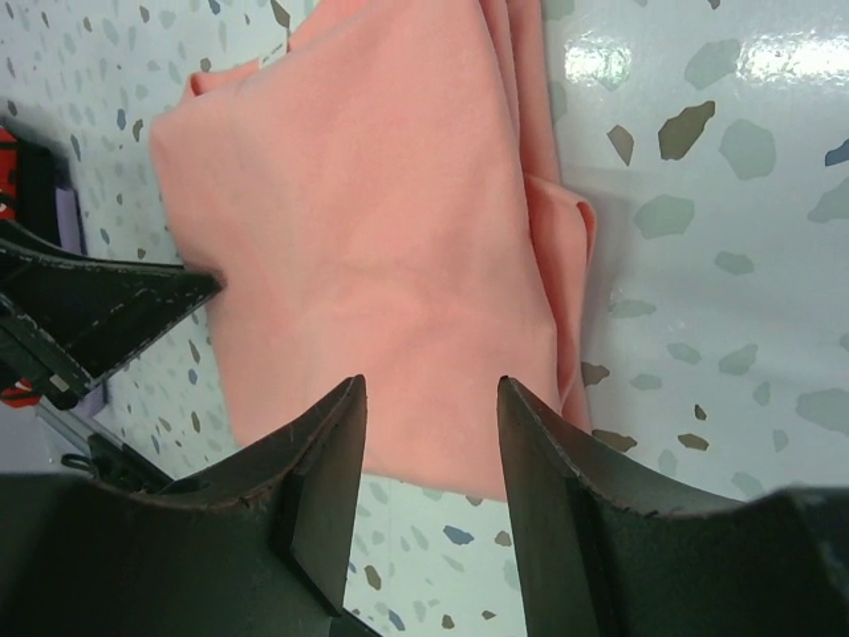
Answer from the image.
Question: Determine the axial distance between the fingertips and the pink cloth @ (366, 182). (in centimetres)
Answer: 10.4

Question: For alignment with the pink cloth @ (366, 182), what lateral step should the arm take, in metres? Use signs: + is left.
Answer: 0.027

